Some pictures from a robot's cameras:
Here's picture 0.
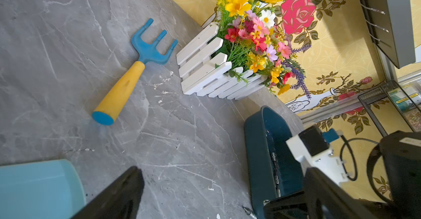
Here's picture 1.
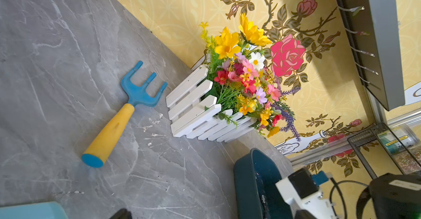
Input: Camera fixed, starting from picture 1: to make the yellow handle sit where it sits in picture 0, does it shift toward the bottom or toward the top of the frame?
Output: toward the top
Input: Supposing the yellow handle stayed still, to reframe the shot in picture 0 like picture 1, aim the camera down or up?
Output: up
